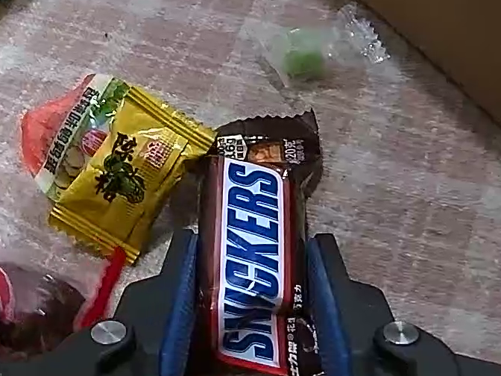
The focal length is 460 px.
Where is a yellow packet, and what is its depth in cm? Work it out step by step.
Location: (106, 208)
Opposite edges: (75, 236), (156, 97)
Size in the image = √((156 − 75)² + (236 − 97)²) = 161 px
Physical size ≈ 4.6 cm
Depth = focal length × physical size ÷ size in the image = 460 × 4.6 ÷ 161 = 13.1 cm
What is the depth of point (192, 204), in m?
0.14
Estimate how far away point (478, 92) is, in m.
0.13
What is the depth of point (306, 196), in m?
0.13
